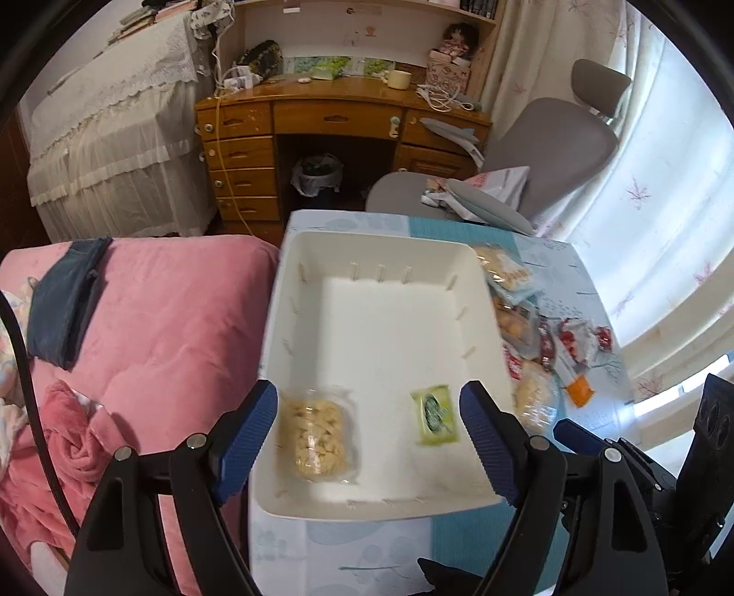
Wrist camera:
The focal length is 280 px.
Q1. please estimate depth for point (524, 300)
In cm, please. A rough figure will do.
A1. 39

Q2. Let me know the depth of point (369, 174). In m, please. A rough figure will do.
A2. 1.49

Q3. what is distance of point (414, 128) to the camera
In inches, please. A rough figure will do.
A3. 36

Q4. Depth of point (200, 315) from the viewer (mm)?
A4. 499

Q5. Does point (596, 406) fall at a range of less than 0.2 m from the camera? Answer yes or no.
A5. no

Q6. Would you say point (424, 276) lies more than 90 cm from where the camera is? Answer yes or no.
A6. no

